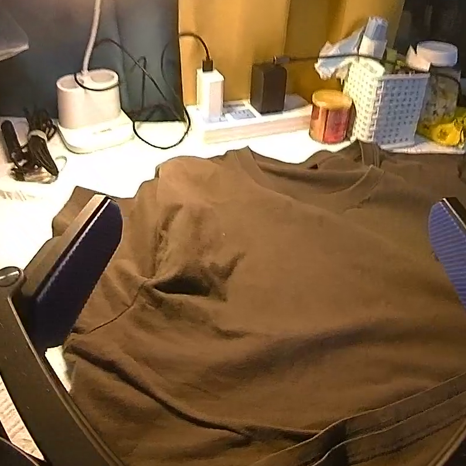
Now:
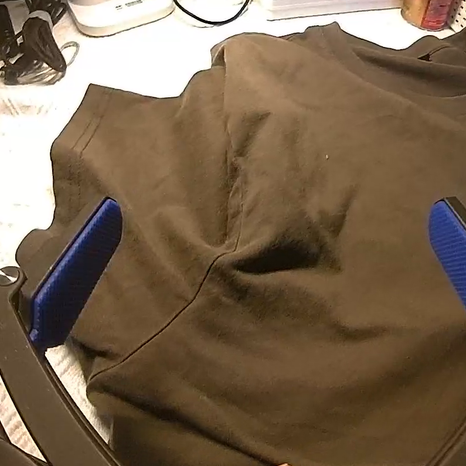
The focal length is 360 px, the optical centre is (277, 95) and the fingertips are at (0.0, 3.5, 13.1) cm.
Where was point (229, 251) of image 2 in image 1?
[152, 279]
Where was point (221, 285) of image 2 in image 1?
[146, 297]
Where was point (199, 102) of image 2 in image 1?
[143, 199]
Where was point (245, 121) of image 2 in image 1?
[167, 209]
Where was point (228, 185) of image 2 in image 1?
[157, 246]
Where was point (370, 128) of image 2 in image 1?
[258, 215]
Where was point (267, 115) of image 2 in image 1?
[181, 206]
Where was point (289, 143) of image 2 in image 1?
[195, 223]
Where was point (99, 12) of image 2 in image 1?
[81, 135]
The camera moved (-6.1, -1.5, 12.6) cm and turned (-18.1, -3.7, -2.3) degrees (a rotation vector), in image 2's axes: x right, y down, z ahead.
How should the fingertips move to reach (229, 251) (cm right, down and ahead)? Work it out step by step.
Same point in image 1: (152, 279)
Lens distortion: too large to triangulate
Depth ≈ 15.0 cm
Right of the camera ≈ -2.1 cm
Down from the camera ≈ 7.0 cm
Offset = (right, down, depth) − fingertips = (-2.1, 7.0, 15.0) − (0.0, 3.5, 13.1) = (-2.1, 3.5, 1.9) cm
Between the fingers? no
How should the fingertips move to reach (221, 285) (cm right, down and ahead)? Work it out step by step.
Same point in image 1: (146, 297)
Lens distortion: too large to triangulate
Depth ≈ 14.0 cm
Right of the camera ≈ -2.4 cm
Down from the camera ≈ 8.3 cm
Offset = (right, down, depth) − fingertips = (-2.4, 8.3, 14.0) − (0.0, 3.5, 13.1) = (-2.4, 4.8, 0.9) cm
Between the fingers? no
